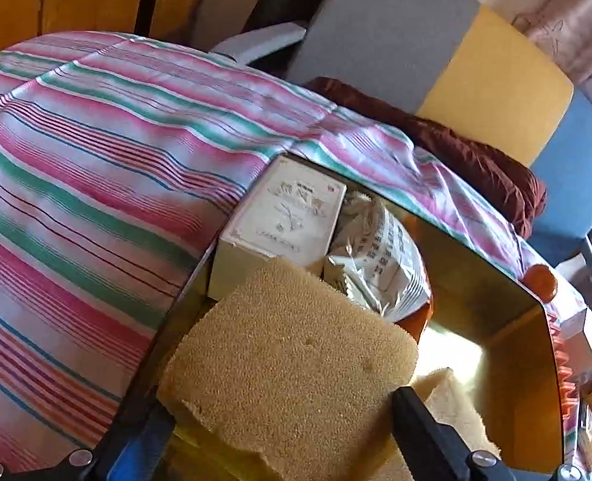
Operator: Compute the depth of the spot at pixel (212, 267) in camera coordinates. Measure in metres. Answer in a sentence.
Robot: The depth at the spot at pixel (212, 267) is 0.160 m.
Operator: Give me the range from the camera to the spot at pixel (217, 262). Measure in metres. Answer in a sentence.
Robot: Measured from the camera, the spot at pixel (217, 262) is 0.158 m away.
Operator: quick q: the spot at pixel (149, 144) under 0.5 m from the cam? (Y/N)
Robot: Y
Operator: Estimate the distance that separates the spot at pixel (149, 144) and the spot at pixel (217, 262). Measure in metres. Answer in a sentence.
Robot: From the spot at pixel (149, 144) to the spot at pixel (217, 262) it is 0.156 m.
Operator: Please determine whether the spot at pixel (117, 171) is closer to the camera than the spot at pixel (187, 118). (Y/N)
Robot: Y
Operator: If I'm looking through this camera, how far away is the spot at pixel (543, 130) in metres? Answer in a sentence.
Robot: The depth of the spot at pixel (543, 130) is 0.747 m.
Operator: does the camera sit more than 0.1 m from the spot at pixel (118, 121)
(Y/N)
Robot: Y
